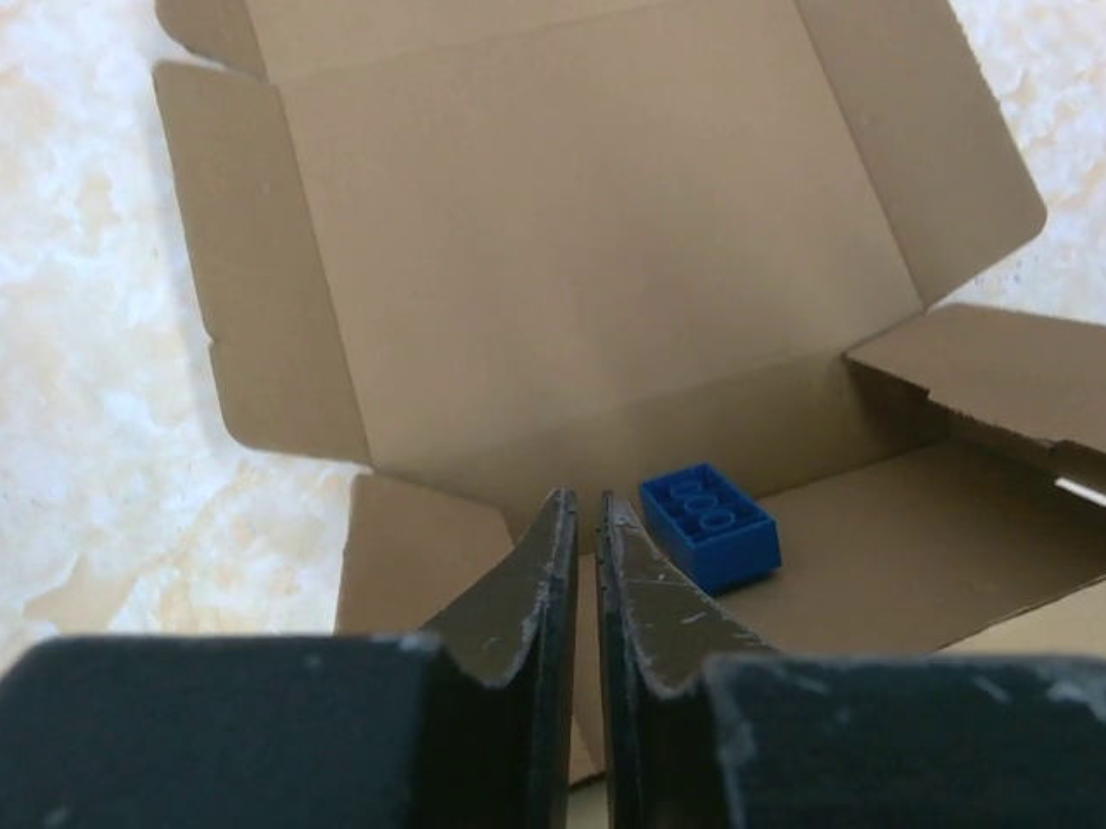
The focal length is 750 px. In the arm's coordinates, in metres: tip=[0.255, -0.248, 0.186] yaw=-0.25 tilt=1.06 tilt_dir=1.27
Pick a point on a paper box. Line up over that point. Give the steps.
Paper box: at (584, 259)
Where the gripper would land: (543, 537)
Gap right in the picture ≈ 0.016 m
Gap up in the picture ≈ 0.123 m
Picture right, in the arm's axes = (cos(yaw), sin(yaw)) = (cos(-0.25), sin(-0.25)) = (0.969, -0.247)
Picture up, in the arm's axes = (-sin(yaw), cos(yaw)) = (0.247, 0.969)
Move = gap right × picture right + gap up × picture up = 0.016 × (0.969, -0.247) + 0.123 × (0.247, 0.969) = (0.046, 0.115) m
New position = tip + move = (0.255, -0.248) + (0.046, 0.115) = (0.301, -0.133) m
Length of the move = √(0.046² + 0.115²) = 0.124 m
Lined up before moving (within 0.02 m)? 0.124 ≥ 0.02, so no
